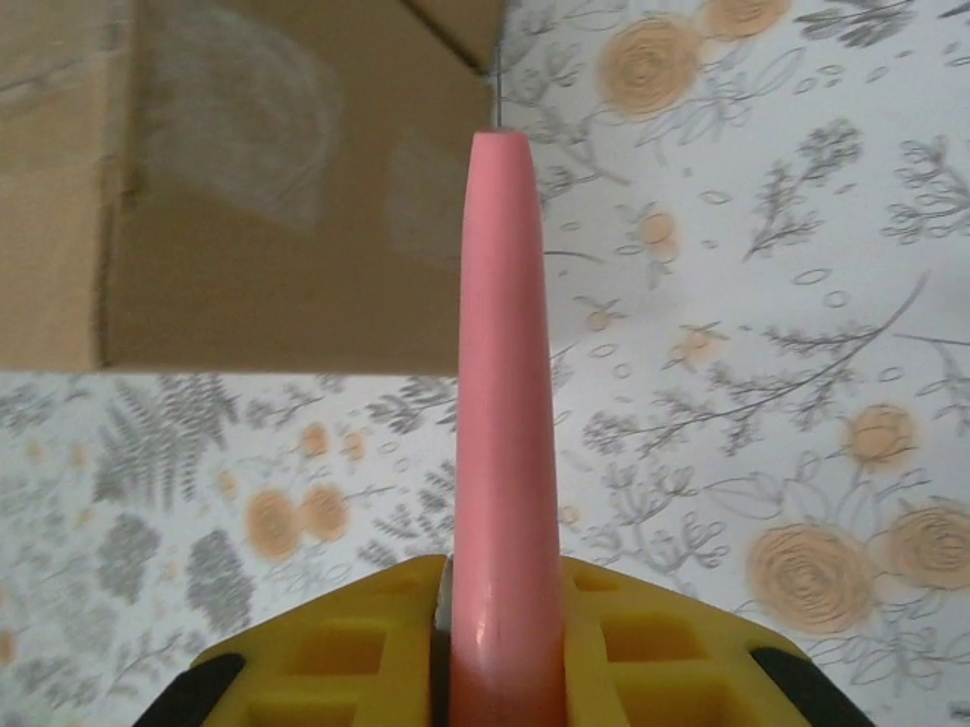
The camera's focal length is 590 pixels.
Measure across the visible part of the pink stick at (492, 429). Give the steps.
Physical span ≈ 1.2 cm
Opposite edges: (458, 429), (552, 429)
Span in the image = 552 − 458 = 94 px
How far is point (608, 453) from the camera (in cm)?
24.0
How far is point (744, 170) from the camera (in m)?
0.218
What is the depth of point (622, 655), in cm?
7.2
